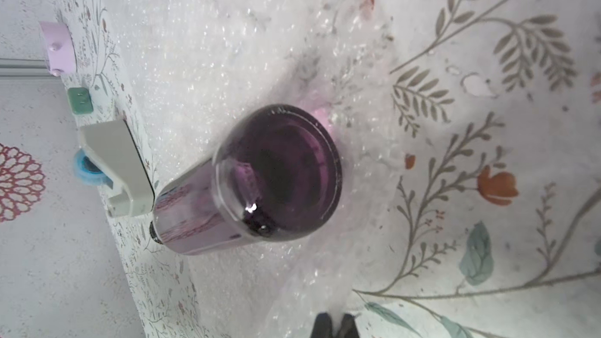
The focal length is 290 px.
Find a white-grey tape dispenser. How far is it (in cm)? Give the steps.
Location: (117, 165)
Opposite edges: (98, 123), (137, 215)
Span in pixels = sqrt((137 - 98)**2 + (215 - 123)**2) = 100 px
True span ~ 11.9 cm
Distance = focal length * true span / span in pixels = 290 * 11.9 / 100 = 34.5 cm
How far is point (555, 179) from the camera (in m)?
0.086
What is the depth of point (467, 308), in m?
0.114
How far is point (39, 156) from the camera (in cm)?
65.3
